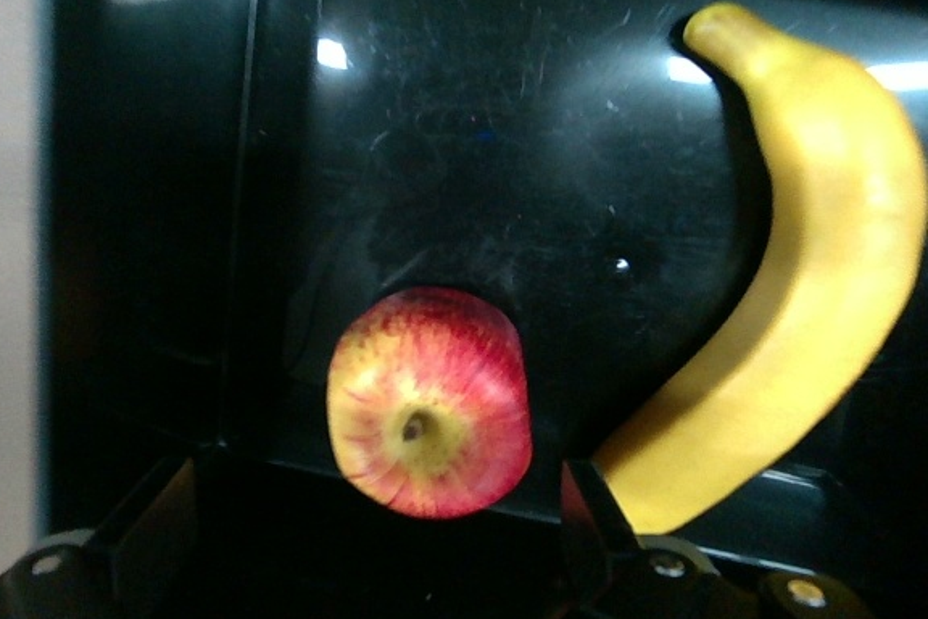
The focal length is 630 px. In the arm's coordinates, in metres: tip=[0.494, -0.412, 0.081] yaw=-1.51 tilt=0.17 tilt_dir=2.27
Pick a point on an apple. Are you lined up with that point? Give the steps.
Apple: at (429, 413)
Going straight down, the gripper lands at: (393, 452)
Error right in the picture ≈ 0.011 m
Error up in the picture ≈ 0.012 m
Picture right, in the arm's axes = (cos(yaw), sin(yaw)) = (cos(-1.51), sin(-1.51)) = (0.061, -0.998)
Picture up, in the arm's axes = (-sin(yaw), cos(yaw)) = (0.998, 0.061)
Move = error right * picture right + error up * picture up = 0.011 * (0.061, -0.998) + 0.012 * (0.998, 0.061) = (0.013, -0.010) m
Goal = tip + move = (0.494, -0.412) + (0.013, -0.010) = (0.507, -0.422) m
Distance to move = sqrt(0.013^2 + (-0.010)^2) = 0.016 m
Lined up (within 0.02 m)? 0.016 < 0.02, so yes
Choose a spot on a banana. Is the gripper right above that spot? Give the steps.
Banana: at (822, 303)
Going straight down, the gripper lands at: (393, 452)
Error right in the picture ≈ 0.128 m
Error up in the picture ≈ 0.041 m
Picture right, in the arm's axes = (cos(yaw), sin(yaw)) = (cos(-1.51), sin(-1.51)) = (0.061, -0.998)
Picture up, in the arm's axes = (-sin(yaw), cos(yaw)) = (0.998, 0.061)
Move = error right * picture right + error up * picture up = 0.128 * (0.061, -0.998) + 0.041 * (0.998, 0.061) = (0.049, -0.125) m
Goal = tip + move = (0.494, -0.412) + (0.049, -0.125) = (0.543, -0.537) m
Distance to move = sqrt(0.049^2 + (-0.125)^2) = 0.134 m
Lined up (within 0.02 m)? 0.134 >= 0.02, so no
